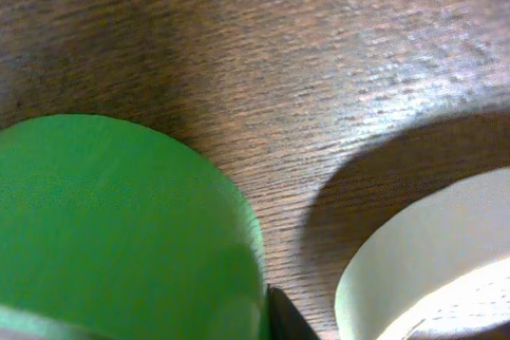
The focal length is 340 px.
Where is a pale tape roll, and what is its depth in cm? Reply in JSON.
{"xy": [487, 227], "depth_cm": 7.2}
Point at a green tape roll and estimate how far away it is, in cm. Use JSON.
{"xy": [78, 243], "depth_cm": 5.2}
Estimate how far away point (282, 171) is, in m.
0.086
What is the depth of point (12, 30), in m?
0.070
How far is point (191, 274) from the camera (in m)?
0.058
